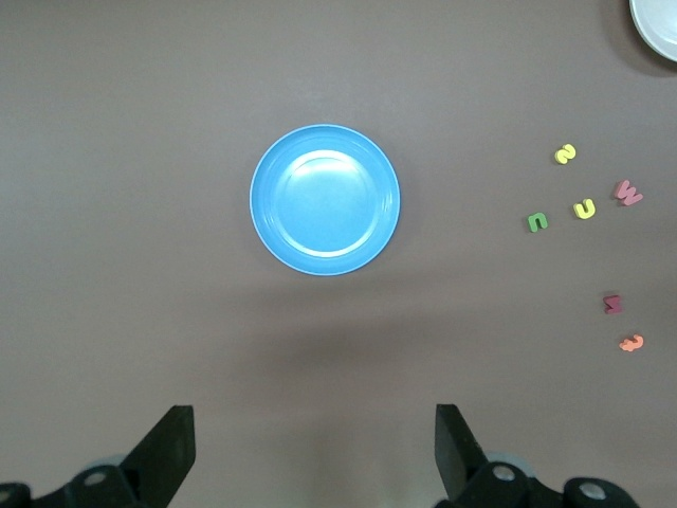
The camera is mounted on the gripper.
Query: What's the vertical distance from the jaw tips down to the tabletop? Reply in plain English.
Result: The tips are 0.416 m up.
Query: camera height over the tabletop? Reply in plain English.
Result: It's 0.568 m up.
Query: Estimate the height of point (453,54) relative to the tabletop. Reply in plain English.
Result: Its height is 0.000 m.
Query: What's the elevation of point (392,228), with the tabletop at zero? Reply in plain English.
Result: It's 0.019 m up.
